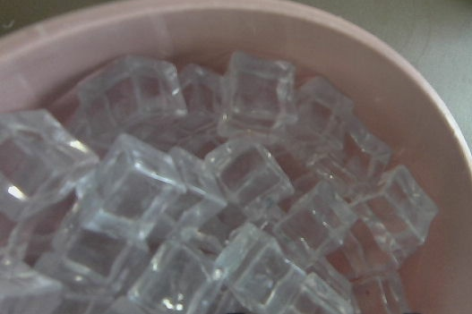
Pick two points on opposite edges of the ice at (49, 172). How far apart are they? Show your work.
Real size ≈ 2.8 cm
Edge pixels: (49, 113), (49, 205)
Size in pixels = 205 − 113 = 92 px
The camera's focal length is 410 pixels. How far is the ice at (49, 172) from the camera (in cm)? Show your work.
Distance = focal length × real size / size in pixels = 410 × 2.8 / 92 = 12.5 cm
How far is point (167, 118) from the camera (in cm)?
13.2
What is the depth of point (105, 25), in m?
0.099
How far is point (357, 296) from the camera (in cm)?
17.0
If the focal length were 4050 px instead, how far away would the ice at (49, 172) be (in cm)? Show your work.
Distance = focal length × real size / size in pixels = 4050 × 2.8 / 92 = 123.3 cm
